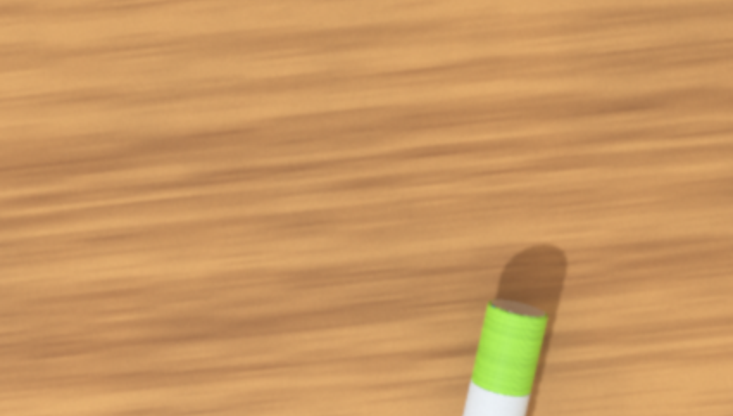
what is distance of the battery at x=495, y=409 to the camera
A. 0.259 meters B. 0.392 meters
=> A
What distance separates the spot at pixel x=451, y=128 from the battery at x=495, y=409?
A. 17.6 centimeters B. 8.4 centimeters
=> B
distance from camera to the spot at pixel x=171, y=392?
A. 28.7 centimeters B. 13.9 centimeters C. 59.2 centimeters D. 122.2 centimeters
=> A
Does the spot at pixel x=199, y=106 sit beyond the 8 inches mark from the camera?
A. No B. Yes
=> B
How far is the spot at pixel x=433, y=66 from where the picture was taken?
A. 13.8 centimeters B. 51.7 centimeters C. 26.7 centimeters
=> C
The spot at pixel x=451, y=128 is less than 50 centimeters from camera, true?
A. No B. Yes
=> B
